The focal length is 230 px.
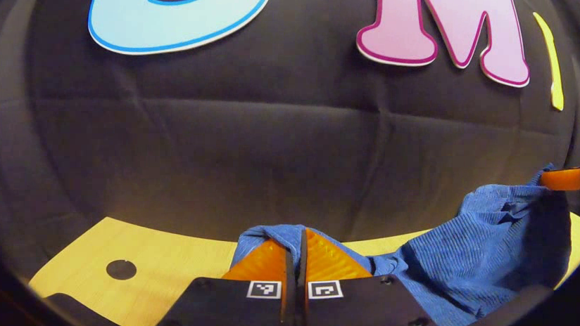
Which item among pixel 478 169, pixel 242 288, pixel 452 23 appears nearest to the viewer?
pixel 242 288

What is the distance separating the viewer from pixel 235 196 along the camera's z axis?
30.9cm

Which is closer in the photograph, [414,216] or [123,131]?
[123,131]

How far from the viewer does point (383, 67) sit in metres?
0.23

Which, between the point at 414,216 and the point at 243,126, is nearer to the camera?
the point at 243,126

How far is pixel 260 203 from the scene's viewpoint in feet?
1.03

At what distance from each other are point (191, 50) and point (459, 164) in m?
0.43

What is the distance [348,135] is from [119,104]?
12.99 inches

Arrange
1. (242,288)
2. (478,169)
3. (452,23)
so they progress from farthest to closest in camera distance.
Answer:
1. (478,169)
2. (452,23)
3. (242,288)

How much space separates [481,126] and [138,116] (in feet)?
1.70

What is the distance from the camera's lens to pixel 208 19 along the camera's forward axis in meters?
0.20

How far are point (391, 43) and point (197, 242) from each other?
0.45m

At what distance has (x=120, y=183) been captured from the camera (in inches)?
12.16

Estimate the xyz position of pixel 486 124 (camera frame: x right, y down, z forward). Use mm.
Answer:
(314, -56, 253)

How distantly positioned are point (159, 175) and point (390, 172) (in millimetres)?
335

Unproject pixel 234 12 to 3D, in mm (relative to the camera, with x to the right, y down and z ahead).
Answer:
(-68, -198, 202)

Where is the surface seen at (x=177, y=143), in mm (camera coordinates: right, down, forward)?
(-152, -25, 276)

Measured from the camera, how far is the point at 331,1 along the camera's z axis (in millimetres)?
198

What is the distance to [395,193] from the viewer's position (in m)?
0.31

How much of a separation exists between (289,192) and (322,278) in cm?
22.4

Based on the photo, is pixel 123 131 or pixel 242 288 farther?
pixel 123 131

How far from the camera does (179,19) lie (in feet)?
0.66

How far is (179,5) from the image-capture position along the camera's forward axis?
0.19 meters
